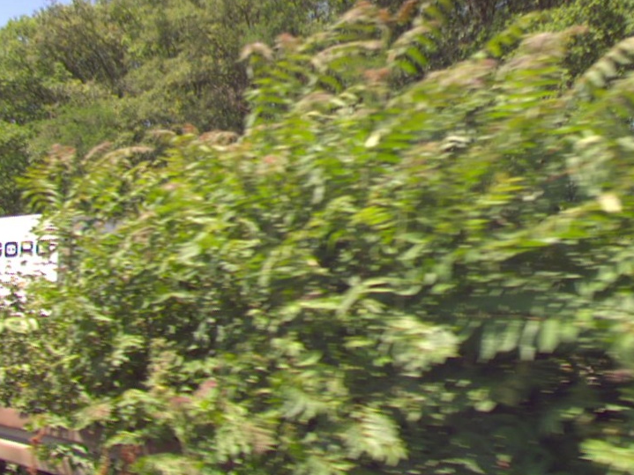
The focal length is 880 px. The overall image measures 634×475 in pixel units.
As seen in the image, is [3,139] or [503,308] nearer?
[503,308]

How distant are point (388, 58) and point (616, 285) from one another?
137 cm

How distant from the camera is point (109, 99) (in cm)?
5311

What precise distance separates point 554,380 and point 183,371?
50.1 ft

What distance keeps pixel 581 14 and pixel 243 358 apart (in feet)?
63.5

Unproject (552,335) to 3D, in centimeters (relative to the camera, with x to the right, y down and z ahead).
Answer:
(66, 26, 245)

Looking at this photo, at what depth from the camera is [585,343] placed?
2.47m

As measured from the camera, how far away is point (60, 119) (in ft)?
173

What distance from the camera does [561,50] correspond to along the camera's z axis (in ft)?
10.9

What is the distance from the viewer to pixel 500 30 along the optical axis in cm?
348

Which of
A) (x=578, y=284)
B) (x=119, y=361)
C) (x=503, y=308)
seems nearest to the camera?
(x=578, y=284)

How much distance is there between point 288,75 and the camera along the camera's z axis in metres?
3.81

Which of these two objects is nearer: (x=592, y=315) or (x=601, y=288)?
(x=592, y=315)

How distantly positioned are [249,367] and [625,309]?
55.6 ft

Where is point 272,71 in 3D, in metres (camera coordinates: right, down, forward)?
(-0.19, -0.69, 3.80)

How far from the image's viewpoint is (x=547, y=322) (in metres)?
2.71

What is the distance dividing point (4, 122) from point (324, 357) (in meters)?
45.8

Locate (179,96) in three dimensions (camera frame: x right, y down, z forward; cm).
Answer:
(-741, -739, 4774)

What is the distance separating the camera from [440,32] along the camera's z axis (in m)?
3.46

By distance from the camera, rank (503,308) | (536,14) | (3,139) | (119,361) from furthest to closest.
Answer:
(3,139) → (119,361) → (536,14) → (503,308)

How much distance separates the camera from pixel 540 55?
112 inches

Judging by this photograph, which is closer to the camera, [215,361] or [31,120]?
[215,361]

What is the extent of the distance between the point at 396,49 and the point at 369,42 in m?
0.11
